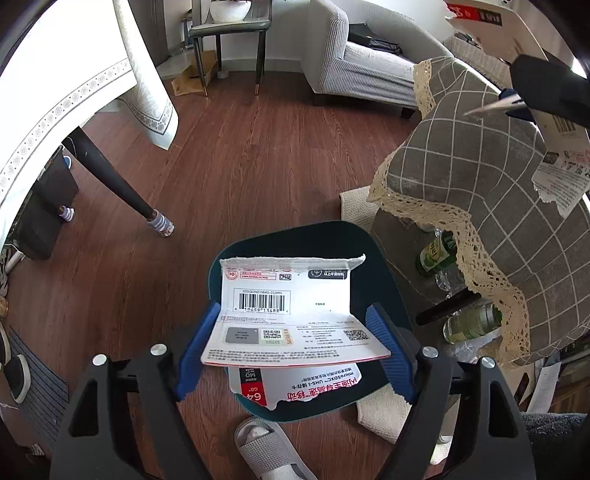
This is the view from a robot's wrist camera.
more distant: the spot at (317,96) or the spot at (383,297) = The spot at (317,96).
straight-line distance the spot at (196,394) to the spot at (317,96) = 126.3 cm.
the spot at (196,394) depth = 40.1 cm.
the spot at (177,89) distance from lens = 100.3 cm.
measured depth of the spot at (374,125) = 97.1 cm.
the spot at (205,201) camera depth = 64.9 cm.
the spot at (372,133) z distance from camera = 92.5 cm.
